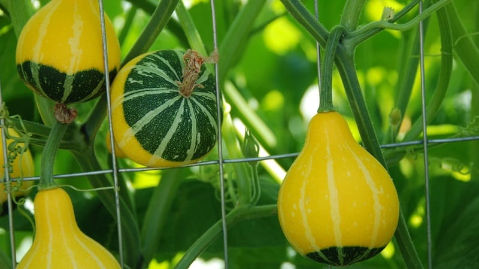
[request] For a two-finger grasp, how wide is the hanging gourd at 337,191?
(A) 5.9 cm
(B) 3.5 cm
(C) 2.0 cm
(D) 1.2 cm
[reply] A
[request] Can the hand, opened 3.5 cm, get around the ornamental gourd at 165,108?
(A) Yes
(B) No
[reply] B
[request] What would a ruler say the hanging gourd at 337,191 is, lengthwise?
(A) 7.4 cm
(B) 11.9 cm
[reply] B
